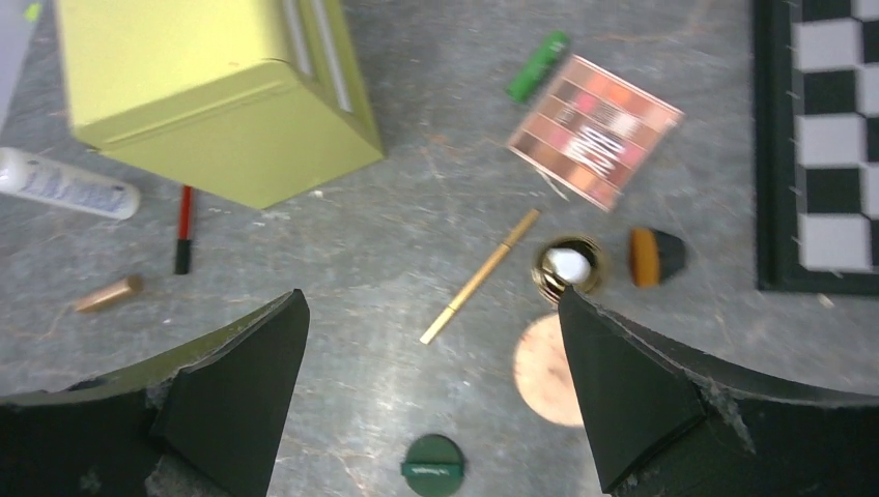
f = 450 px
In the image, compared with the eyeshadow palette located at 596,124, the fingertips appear lower.
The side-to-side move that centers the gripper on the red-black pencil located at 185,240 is 27.2 cm to the left.
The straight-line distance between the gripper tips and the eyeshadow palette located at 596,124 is 29.6 cm.
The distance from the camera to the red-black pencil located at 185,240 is 48.3 cm.
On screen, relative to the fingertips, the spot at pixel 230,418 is lower.
